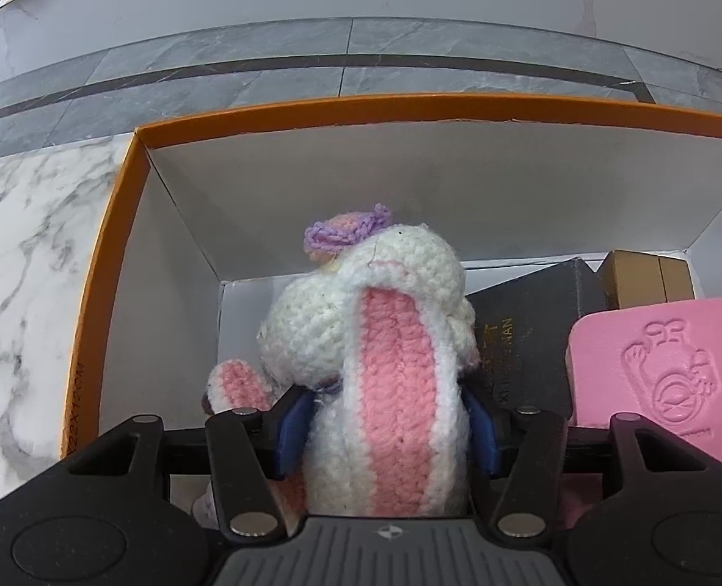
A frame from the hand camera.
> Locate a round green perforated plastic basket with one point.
No round green perforated plastic basket visible.
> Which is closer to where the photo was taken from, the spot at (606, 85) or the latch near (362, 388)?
Not in frame.
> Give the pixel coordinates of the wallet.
(661, 364)
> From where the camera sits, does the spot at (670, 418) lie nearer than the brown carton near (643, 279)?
Yes.
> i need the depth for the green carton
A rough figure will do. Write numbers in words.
Not in frame.
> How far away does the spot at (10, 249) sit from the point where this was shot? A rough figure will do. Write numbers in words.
Twenty-seven centimetres.
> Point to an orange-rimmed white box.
(448, 111)
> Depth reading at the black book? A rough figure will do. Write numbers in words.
Fifteen centimetres.
